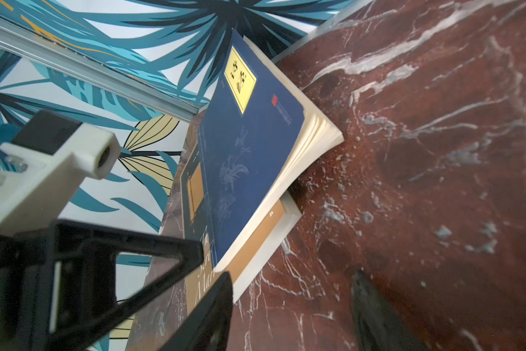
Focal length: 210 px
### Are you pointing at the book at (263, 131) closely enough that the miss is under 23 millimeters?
No.

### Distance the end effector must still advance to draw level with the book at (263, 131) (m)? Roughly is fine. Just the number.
0.07

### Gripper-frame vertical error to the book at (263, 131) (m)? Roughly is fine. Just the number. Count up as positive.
0.04

